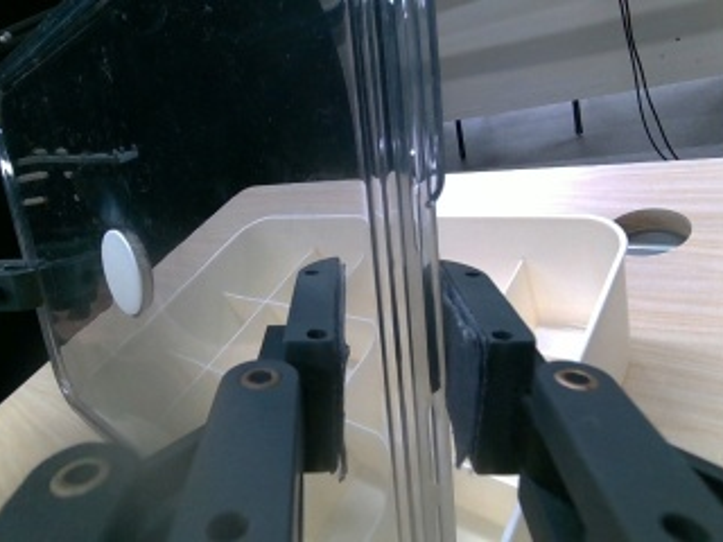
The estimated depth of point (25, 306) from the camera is twenty-nine centimetres.
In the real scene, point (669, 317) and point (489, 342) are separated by twenty-five centimetres, point to point.
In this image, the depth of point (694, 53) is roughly one hundred twenty centimetres.
